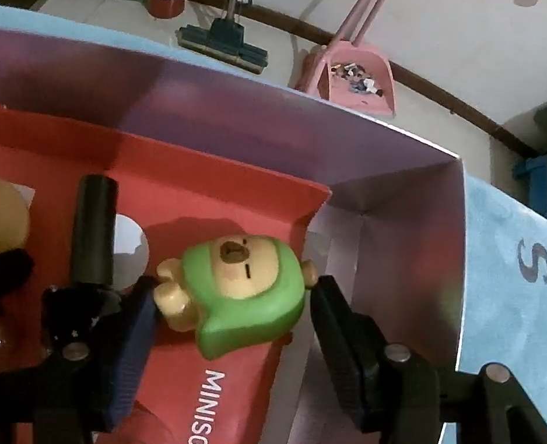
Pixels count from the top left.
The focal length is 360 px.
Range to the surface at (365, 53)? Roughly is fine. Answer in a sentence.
Relative to the camera, the surface at (365, 53) sits at a depth of 1028 millimetres.
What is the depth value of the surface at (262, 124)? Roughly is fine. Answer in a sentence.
The surface at (262, 124) lies at roughly 109 millimetres from the camera.
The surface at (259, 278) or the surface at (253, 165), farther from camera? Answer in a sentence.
Checking the surface at (259, 278) against the surface at (253, 165), the farther from the camera turns out to be the surface at (253, 165).
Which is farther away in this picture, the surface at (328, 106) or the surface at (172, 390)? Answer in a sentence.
Of the surface at (328, 106) and the surface at (172, 390), the more distant from the viewpoint is the surface at (172, 390).
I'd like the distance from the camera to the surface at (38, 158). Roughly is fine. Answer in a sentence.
The surface at (38, 158) appears at a camera distance of 131 millimetres.
